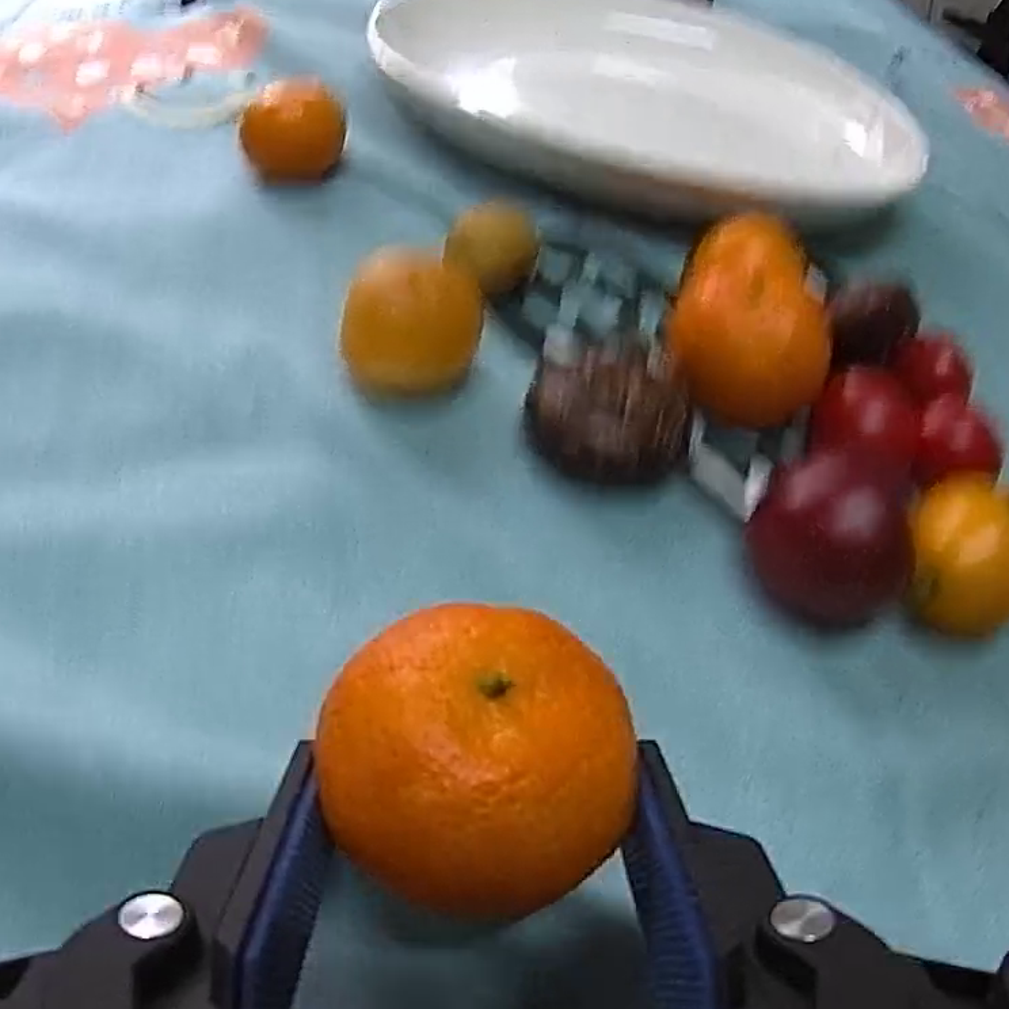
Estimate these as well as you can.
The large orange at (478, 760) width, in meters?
That'd be about 0.041m.

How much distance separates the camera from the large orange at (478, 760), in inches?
3.7in, roughly.

